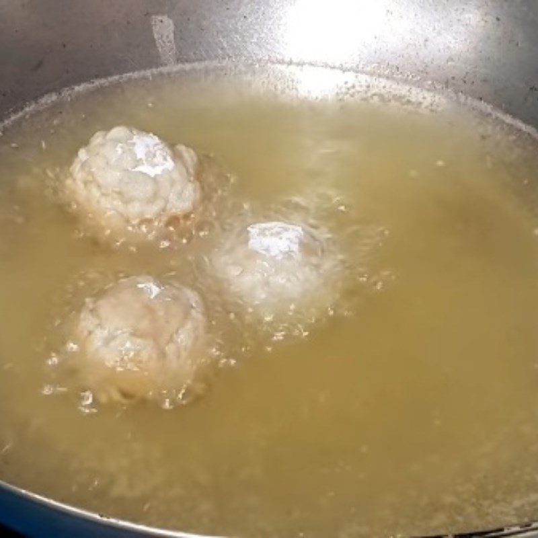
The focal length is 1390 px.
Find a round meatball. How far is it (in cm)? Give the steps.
Pixel: (140, 339)
Opposite edges: (77, 362), (205, 318)
Span in the image = sqrt((205 - 77)**2 + (362 - 318)**2) = 135 px
Actual span ~ 5.2 cm
Distance = focal length * actual span / span in the image = 1390 * 5.2 / 135 = 53.5 cm
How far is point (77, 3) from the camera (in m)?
0.685
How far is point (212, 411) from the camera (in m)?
0.535
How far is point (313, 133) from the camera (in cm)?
67.5
